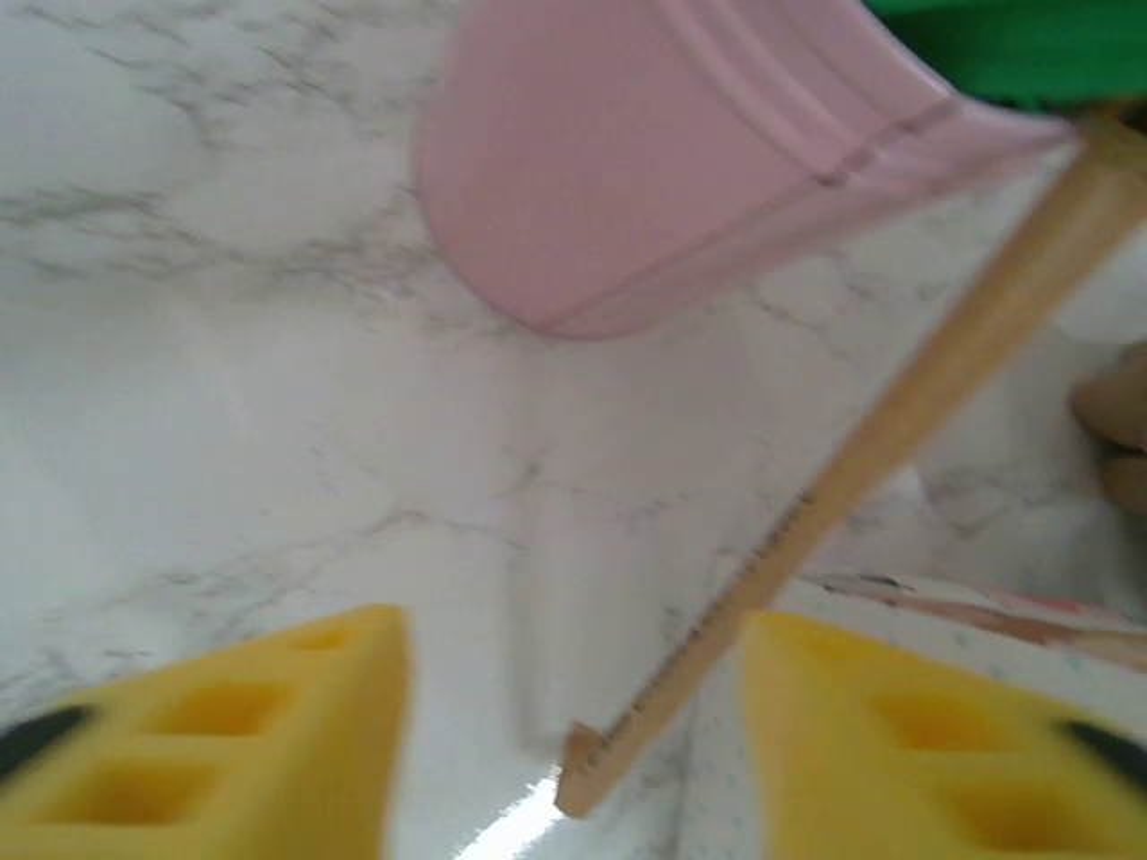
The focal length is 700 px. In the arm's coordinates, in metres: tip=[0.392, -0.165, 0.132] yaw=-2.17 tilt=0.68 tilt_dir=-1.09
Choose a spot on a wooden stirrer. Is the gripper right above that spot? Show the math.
Wooden stirrer: pixel (843, 484)
Going straight down, the gripper lands at: (434, 556)
Error right in the picture ≈ 0.042 m
Error up in the picture ≈ 0.022 m
Picture right, in the arm's axes = (cos(yaw), sin(yaw)) = (cos(-2.17), sin(-2.17)) = (-0.564, -0.826)
Picture up, in the arm's axes = (-sin(yaw), cos(yaw)) = (0.826, -0.564)
Move = error right · picture right + error up · picture up = 0.042 · (-0.564, -0.826) + 0.022 · (0.826, -0.564) = (-0.006, -0.047) m
Goal = tip + move = (0.392, -0.165) + (-0.006, -0.047) = (0.386, -0.212) m
Length of the move = √((-0.006)² + (-0.047)²) = 0.047 m
Lined up (within 0.02 m)? 0.047 ≥ 0.02, so no
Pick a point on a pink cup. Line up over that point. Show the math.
Pink cup: pixel (681, 162)
Going straight down, the gripper lands at: (434, 556)
Error right in the picture ≈ 0.018 m
Error up in the picture ≈ 0.073 m
Picture right, in the arm's axes = (cos(yaw), sin(yaw)) = (cos(-2.17), sin(-2.17)) = (-0.564, -0.826)
Picture up, in the arm's axes = (-sin(yaw), cos(yaw)) = (0.826, -0.564)
Move = error right · picture right + error up · picture up = 0.018 · (-0.564, -0.826) + 0.073 · (0.826, -0.564) = (0.050, -0.056) m
Goal = tip + move = (0.392, -0.165) + (0.050, -0.056) = (0.442, -0.221) m
Length of the move = √(0.050² + (-0.056)²) = 0.075 m
Lined up to begin with (within 0.02 m)? 0.075 ≥ 0.02, so no
